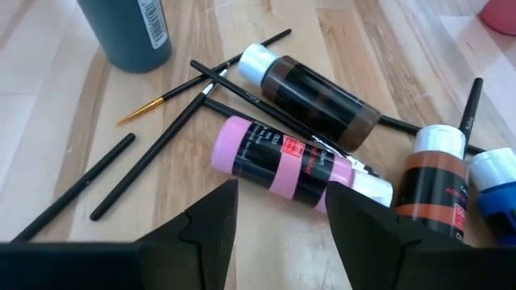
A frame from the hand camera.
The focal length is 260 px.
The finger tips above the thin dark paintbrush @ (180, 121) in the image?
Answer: nope
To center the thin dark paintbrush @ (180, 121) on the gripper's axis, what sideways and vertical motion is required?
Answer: left: 6.4 centimeters, then up: 0.9 centimeters
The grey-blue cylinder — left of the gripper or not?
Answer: yep
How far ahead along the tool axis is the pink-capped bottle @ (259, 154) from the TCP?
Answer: 3.5 centimeters
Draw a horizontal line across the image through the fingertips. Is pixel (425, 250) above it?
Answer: nope
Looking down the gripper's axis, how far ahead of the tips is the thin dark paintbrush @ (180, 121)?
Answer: 7.8 centimeters
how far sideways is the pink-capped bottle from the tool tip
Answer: left: 1.0 centimeters
